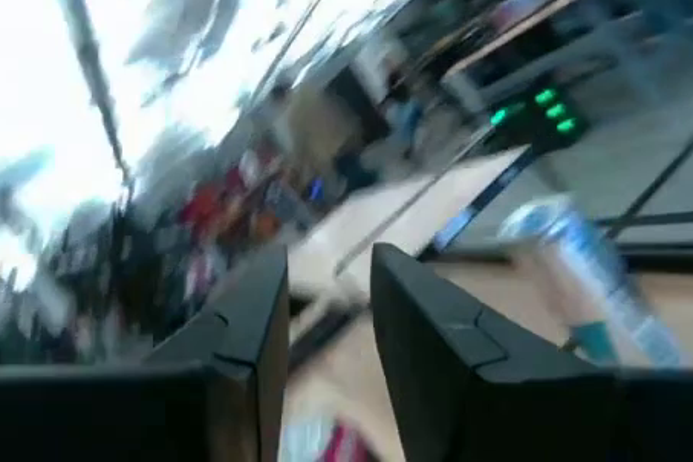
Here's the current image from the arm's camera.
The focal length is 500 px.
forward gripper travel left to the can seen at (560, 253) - 17.7 cm.
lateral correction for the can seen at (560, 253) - Right.
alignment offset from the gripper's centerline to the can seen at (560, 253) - 15.7 cm right, then 9.1 cm down.
